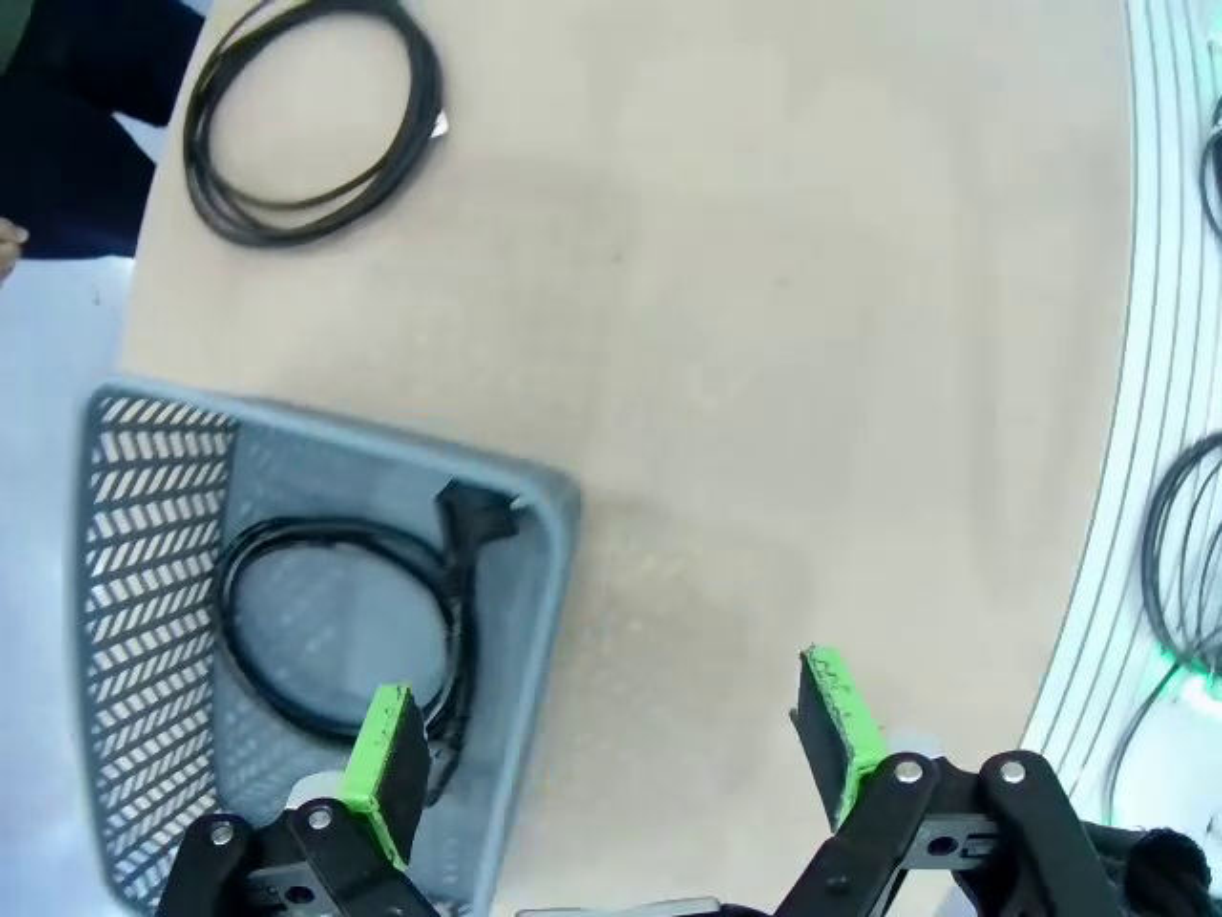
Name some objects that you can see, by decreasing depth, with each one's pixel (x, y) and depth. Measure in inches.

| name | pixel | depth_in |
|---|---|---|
| coiled black cable | [1190, 633] | 17.9 |
| coiled black cable | [237, 216] | 13.5 |
| coiled black cable | [472, 516] | 13.3 |
| gray plastic basket | [170, 736] | 12.9 |

